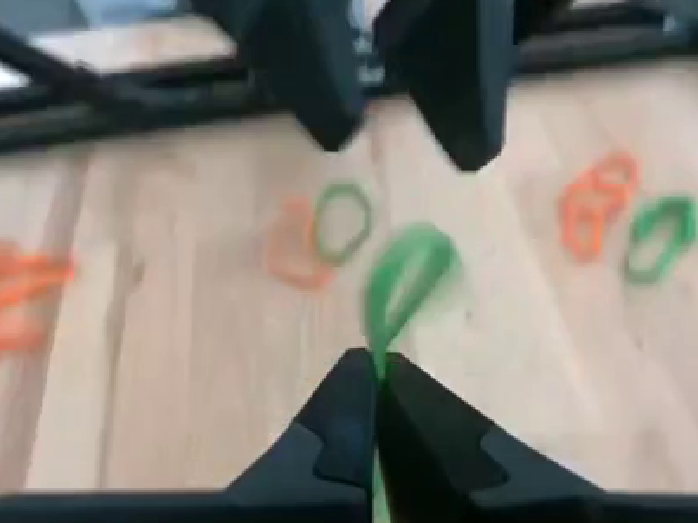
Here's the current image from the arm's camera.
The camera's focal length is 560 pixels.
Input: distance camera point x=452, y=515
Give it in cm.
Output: Looks like 6.2 centimeters.
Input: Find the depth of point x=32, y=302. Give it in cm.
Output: It's 38.3 centimeters away.
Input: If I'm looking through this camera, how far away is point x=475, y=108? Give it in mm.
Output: The camera is 118 millimeters from point x=475, y=108.
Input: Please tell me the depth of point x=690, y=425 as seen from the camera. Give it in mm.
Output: 311 millimeters, roughly.
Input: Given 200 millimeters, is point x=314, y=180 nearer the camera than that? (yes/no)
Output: No.
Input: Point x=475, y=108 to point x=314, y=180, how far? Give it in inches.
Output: Around 13.0 inches.
